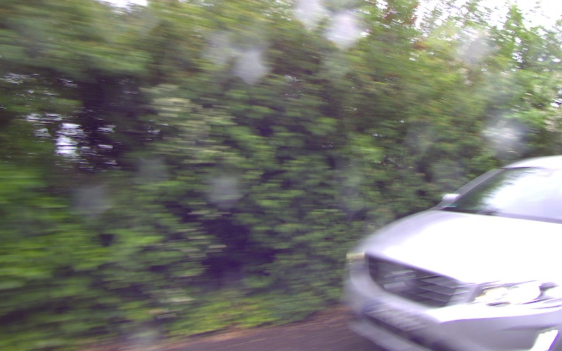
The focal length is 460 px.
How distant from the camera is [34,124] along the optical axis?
3.57m

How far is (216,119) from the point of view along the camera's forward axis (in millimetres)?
4363

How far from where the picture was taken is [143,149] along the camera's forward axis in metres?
4.47

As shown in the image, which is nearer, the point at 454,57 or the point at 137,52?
the point at 137,52

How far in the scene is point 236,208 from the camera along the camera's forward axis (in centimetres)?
448

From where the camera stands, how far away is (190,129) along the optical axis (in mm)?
4222

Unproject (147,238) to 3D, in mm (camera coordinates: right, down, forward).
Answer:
(-1193, 535, 4057)

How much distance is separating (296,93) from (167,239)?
6.31 ft

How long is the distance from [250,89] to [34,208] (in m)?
2.25

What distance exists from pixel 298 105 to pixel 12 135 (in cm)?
267

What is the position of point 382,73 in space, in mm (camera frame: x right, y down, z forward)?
(1133, -1090, 5059)

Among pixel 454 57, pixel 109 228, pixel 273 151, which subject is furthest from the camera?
pixel 454 57

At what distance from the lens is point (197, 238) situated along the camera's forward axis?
4.37 m

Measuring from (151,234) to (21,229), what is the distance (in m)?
1.04

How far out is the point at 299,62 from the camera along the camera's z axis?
531 cm

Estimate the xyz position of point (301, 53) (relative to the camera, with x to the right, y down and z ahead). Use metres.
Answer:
(0.23, -1.32, 5.11)

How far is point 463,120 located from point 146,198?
175 inches

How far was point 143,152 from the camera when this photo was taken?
4401 millimetres

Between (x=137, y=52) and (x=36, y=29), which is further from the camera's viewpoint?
(x=137, y=52)

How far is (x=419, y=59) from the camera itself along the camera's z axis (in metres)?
6.24

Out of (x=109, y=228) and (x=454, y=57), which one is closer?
(x=109, y=228)

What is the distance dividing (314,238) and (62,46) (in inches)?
116

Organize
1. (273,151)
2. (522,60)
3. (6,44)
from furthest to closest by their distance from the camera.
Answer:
(522,60)
(273,151)
(6,44)
